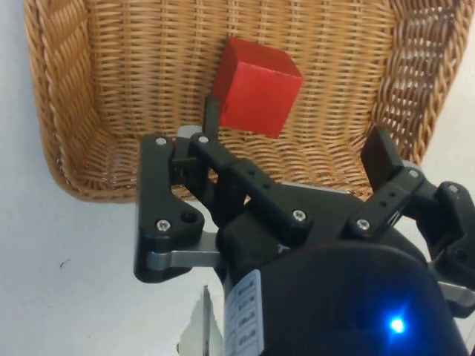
| est. distance the red cube at (256, 87) to the woven wicker basket at (89, 110) | 13.3 cm. |
| the red cube physical width | 6.5 cm. |
